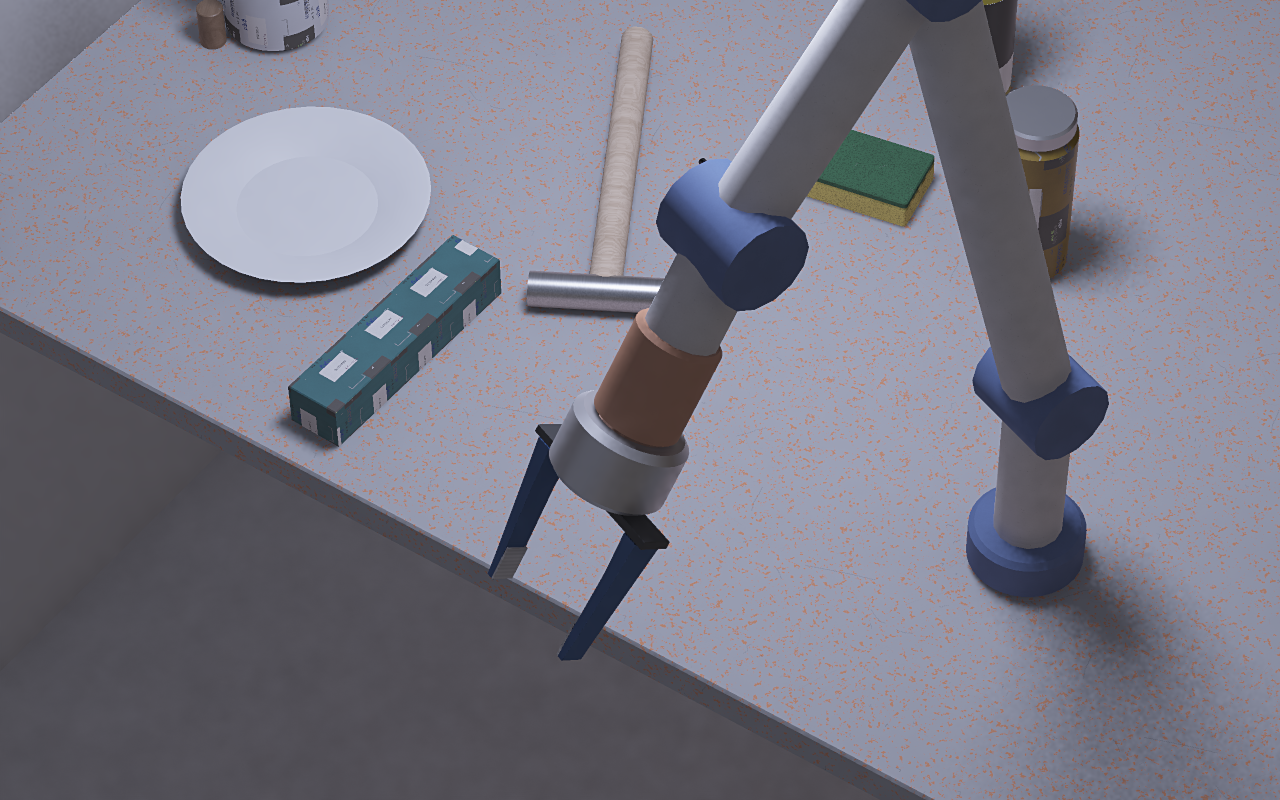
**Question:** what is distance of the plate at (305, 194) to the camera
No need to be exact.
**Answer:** 2.9 m

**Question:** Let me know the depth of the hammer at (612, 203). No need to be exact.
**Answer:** 2.9 m

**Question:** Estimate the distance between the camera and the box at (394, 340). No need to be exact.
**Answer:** 2.8 m

